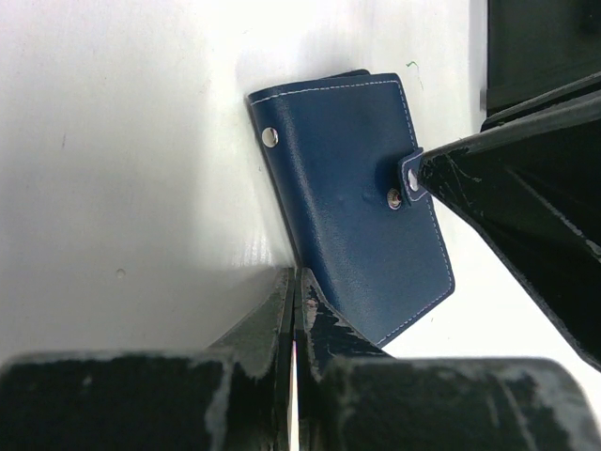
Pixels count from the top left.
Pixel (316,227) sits 6 inches from the camera.
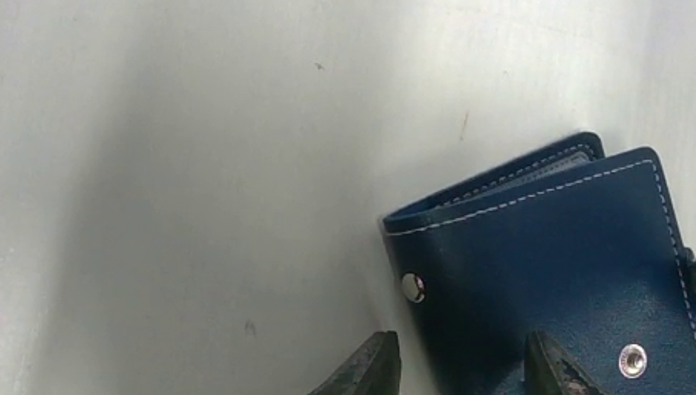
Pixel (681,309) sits 6 inches from the camera.
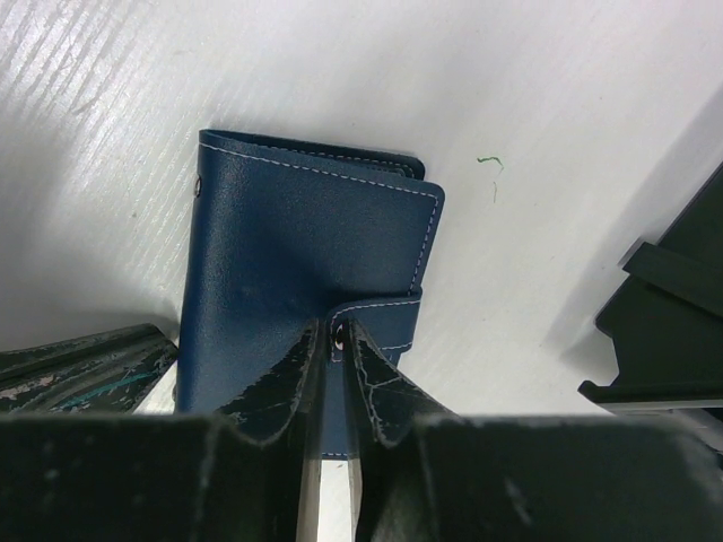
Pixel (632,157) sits 7 inches from the camera.
